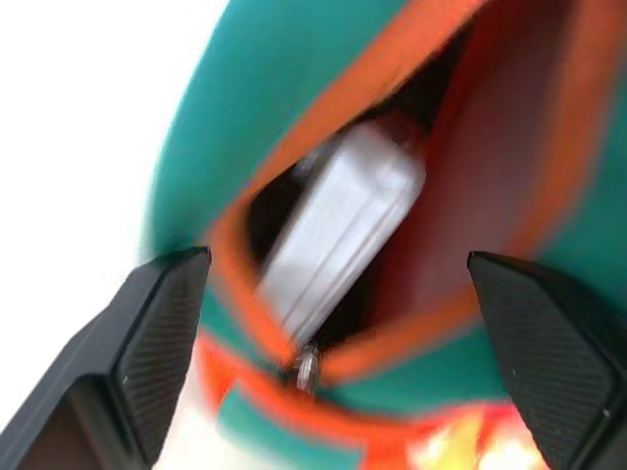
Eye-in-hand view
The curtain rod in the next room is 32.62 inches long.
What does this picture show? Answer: A blurry close-up of an open teal bag or pouch with orange trim, holding a pale box-like item, with two dark gripper fingers at the edges.
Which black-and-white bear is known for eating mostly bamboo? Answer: The giant panda
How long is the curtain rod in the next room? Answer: The curtain rod is 32.62 inches long.
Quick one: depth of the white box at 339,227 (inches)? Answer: 4.3
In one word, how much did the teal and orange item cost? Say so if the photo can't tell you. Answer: Unknown
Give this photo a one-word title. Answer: Unzipped
